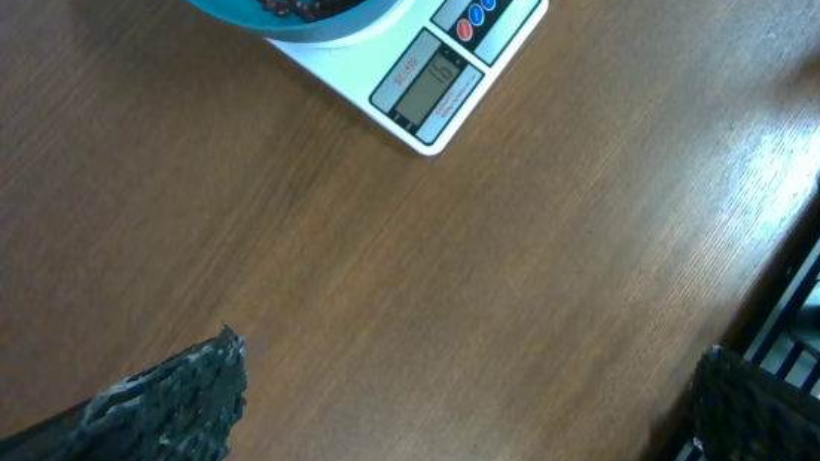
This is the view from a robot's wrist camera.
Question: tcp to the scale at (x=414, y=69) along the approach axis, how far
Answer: 0.279 metres

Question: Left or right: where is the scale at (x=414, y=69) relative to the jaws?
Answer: Left

